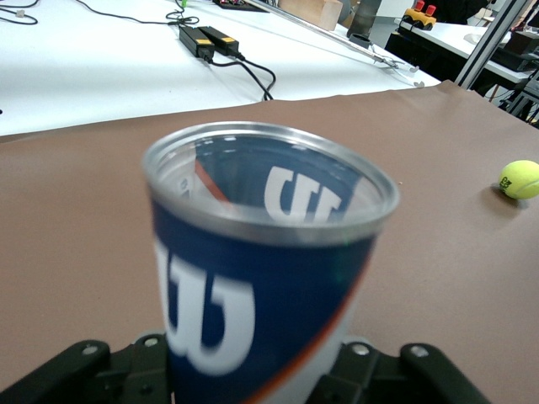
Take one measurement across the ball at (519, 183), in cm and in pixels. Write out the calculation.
Physical size: about 6.4 cm
Edge pixels: (519, 161), (519, 199)
Size in the image = 199 - 161 = 38 px
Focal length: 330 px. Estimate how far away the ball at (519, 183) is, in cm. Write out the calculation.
Distance = focal length * physical size / size in the image = 330 * 6.4 / 38 = 55.6 cm
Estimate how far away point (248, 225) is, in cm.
9.2
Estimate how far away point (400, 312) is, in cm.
33.8
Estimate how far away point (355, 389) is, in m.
0.092
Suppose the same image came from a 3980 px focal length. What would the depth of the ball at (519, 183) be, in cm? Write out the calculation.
Distance = focal length * physical size / size in the image = 3980 * 6.4 / 38 = 670.3 cm
